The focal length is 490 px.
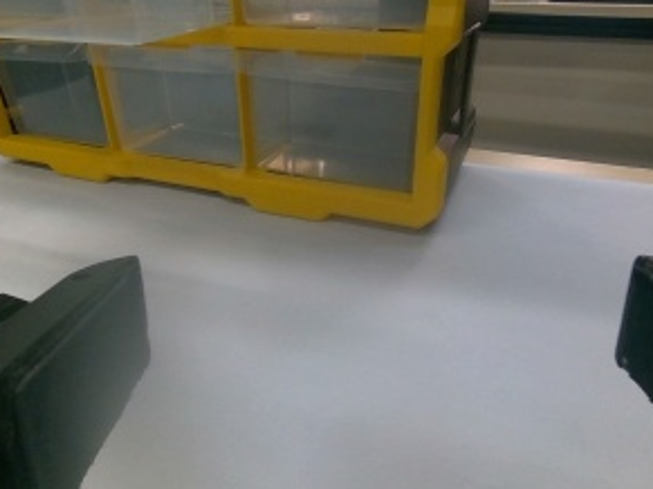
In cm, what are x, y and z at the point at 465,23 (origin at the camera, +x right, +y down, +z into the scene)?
(7.7, -12.2, 26.5)

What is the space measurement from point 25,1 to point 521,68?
3.947ft

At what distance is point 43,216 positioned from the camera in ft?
1.11

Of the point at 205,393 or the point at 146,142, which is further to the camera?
the point at 146,142

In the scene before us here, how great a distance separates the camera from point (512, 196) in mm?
352

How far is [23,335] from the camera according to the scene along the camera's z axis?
65 mm

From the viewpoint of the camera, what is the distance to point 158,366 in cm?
21.2

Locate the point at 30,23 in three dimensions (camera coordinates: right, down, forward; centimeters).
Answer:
(-21.1, -15.8, 34.8)

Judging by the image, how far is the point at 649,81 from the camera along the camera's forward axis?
116.7 centimetres

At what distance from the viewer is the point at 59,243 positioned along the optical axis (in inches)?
12.03

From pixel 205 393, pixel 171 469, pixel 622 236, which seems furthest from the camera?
pixel 622 236

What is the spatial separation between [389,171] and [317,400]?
0.522 feet

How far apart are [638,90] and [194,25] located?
1.27 metres

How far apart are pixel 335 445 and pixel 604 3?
4.136ft

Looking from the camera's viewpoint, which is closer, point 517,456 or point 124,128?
point 517,456

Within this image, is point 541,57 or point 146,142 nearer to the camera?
point 146,142

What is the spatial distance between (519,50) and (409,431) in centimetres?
129.6

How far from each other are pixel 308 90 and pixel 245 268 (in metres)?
0.12

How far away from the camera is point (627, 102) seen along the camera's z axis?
1.21 meters

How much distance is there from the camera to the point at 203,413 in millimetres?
189

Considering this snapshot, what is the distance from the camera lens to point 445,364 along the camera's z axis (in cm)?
20.8

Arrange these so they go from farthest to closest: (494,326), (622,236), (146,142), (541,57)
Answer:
(541,57), (146,142), (622,236), (494,326)

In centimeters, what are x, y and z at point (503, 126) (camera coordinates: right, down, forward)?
(49.7, -33.1, 135.4)
